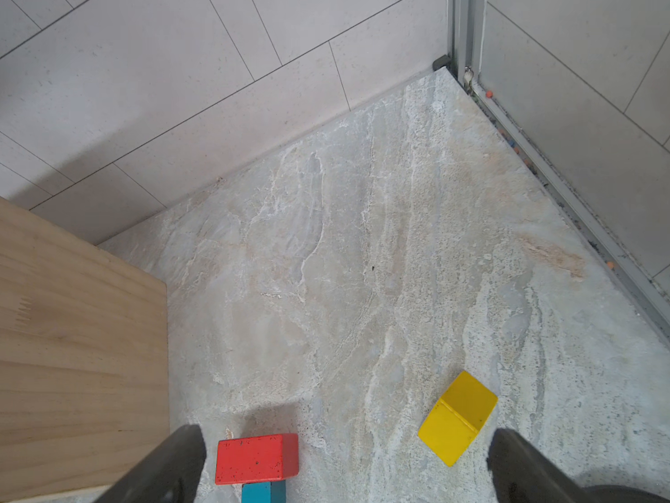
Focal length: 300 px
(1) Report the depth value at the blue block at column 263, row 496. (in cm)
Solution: 22.5 centimeters.
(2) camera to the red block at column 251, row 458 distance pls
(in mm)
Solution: 235 millimeters.
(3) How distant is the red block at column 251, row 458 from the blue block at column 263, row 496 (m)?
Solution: 0.025 meters.
